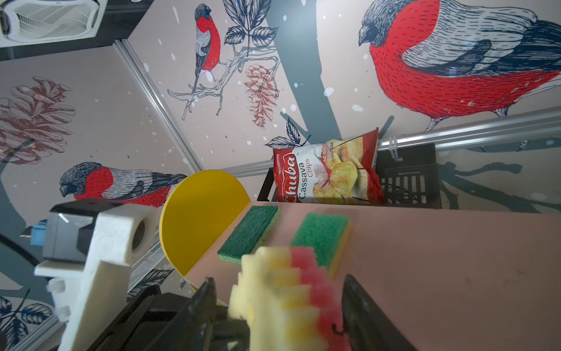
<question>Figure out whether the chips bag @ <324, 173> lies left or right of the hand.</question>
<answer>right</answer>
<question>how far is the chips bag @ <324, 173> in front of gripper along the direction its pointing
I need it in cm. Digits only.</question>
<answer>33.6</answer>
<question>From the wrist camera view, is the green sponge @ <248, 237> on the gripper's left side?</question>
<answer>Yep</answer>
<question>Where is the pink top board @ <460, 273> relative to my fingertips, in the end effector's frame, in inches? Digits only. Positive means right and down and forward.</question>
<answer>(6.9, 3.0, 2.5)</answer>
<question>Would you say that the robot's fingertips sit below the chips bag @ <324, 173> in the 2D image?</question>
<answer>Yep</answer>
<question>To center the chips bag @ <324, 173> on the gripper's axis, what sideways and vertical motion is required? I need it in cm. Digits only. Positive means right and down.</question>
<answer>(10.6, 11.5)</answer>
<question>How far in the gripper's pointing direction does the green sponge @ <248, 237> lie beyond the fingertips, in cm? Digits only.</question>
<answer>19.6</answer>
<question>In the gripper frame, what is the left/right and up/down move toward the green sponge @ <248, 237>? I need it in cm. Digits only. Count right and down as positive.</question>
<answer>(-5.1, 15.9)</answer>
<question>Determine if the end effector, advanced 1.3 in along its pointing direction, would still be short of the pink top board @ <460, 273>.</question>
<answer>Yep</answer>
